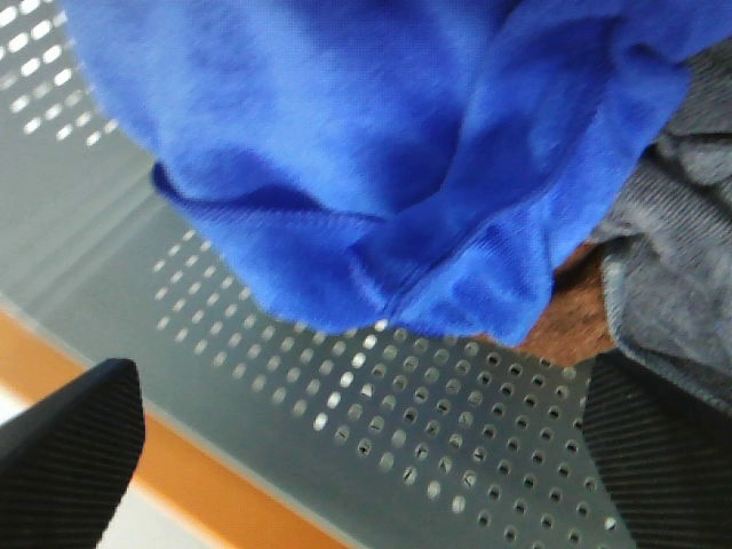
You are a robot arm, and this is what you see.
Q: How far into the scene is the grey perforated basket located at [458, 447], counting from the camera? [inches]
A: Around 9 inches.
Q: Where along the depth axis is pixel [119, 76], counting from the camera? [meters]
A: It's 0.22 meters away.
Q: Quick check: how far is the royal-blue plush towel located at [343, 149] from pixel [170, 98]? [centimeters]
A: Roughly 7 centimeters.
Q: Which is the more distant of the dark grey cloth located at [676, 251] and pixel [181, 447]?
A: Pixel [181, 447] is the more distant one.
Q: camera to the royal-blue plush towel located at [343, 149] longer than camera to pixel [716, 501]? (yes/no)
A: Yes.
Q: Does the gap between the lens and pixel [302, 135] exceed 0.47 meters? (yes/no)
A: No.
